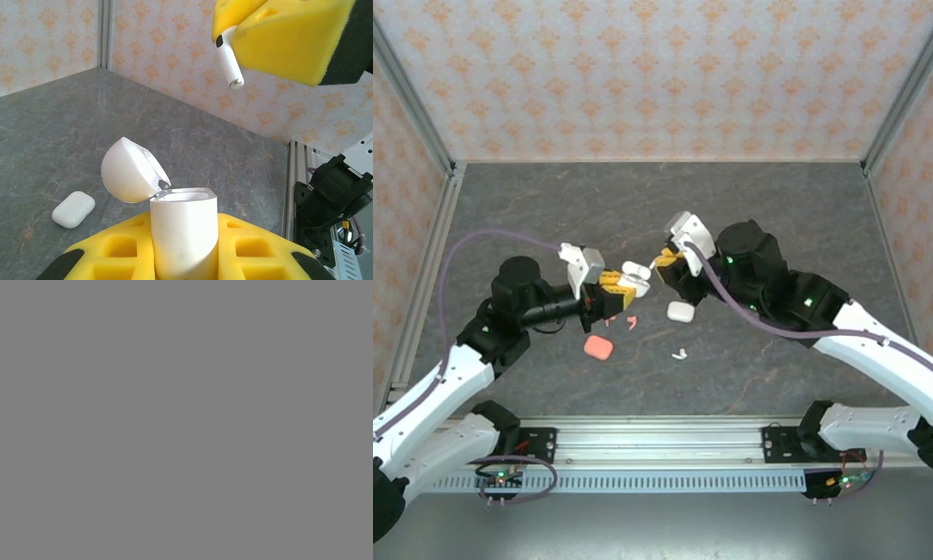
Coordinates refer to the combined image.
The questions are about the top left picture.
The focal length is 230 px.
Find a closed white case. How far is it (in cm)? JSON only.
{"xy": [72, 209], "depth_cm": 34.5}
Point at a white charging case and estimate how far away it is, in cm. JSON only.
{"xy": [183, 231], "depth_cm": 6.2}
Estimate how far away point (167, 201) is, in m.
0.065
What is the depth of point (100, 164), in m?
0.456
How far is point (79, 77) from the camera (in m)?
0.730
